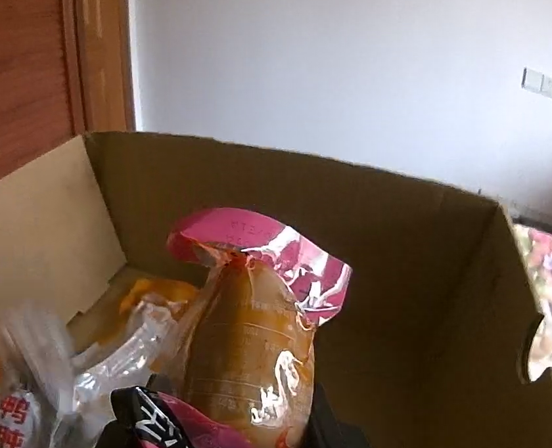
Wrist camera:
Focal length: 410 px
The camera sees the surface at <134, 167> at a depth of 29.0 cm.
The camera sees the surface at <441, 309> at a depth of 25.9 cm.
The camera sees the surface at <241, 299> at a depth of 9.8 cm.
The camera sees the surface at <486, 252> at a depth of 21.6 cm.
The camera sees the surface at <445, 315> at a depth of 25.4 cm.
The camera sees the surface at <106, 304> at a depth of 29.5 cm.
